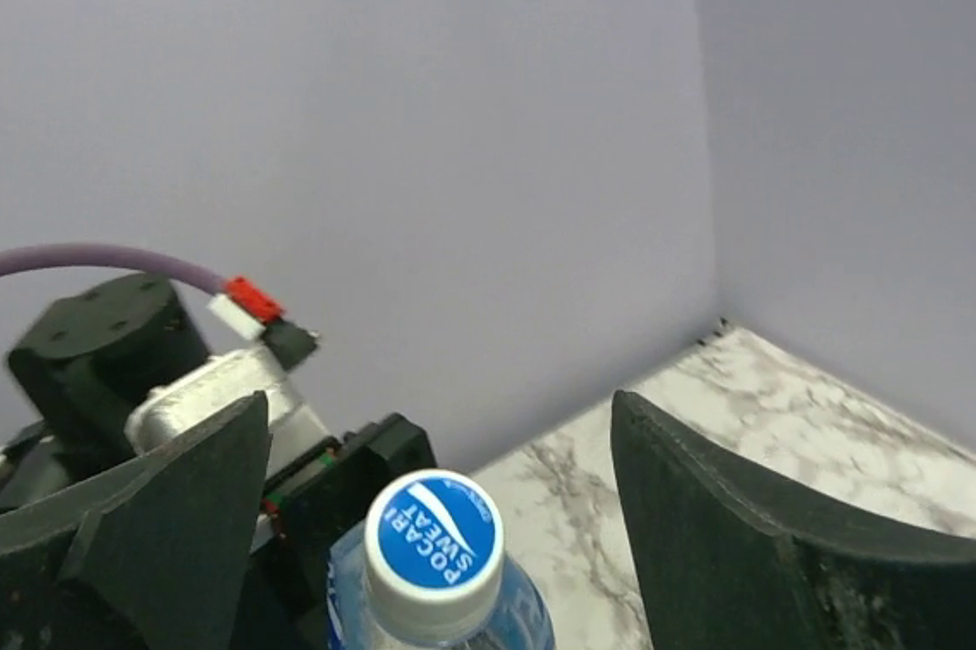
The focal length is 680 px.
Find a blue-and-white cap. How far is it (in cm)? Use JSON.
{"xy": [433, 535], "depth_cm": 13.9}
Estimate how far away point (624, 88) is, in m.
0.78
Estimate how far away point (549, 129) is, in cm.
75.3
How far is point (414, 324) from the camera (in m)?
0.78
